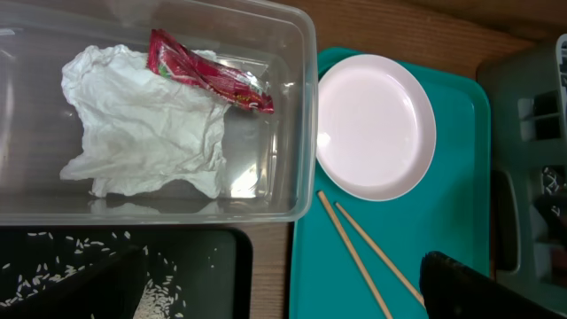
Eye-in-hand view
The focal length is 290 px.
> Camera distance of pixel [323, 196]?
0.357 metres
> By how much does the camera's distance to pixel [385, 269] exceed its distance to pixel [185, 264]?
0.072 metres
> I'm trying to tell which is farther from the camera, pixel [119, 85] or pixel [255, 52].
pixel [255, 52]
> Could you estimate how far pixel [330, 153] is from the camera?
0.362 metres
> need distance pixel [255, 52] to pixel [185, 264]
0.248 metres
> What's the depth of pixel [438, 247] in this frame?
0.404 metres
